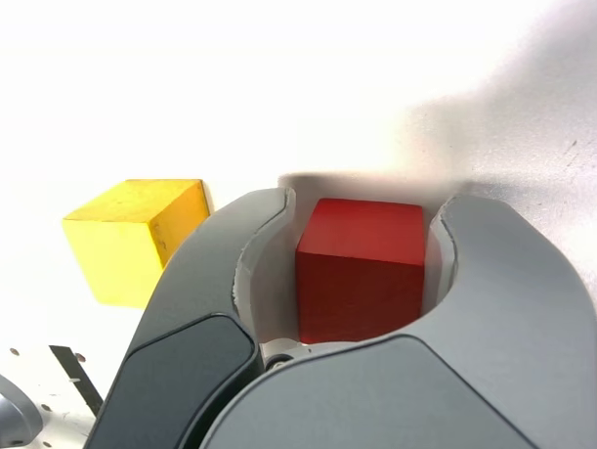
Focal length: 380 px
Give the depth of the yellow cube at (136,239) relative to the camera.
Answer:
About 13.5 centimetres.
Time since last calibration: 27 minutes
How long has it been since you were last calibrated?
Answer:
It has been 27 minutes since my last calibration.
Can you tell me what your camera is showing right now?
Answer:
My grey gripper fingers are on either side of a red block, with a yellow block nearby on a pale surface.
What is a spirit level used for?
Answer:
Checking whether a surface is level
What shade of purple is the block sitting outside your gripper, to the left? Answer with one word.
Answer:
Yellow
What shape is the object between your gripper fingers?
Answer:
A cube
